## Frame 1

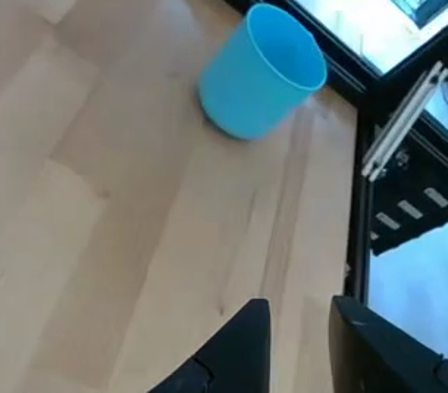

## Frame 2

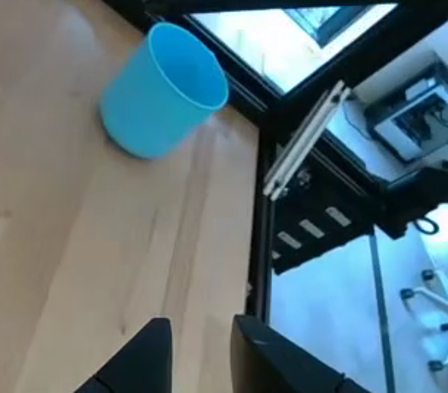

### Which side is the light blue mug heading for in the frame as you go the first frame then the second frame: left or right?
left

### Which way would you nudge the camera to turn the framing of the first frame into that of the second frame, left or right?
right

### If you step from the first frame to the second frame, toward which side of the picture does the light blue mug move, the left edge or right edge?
left edge

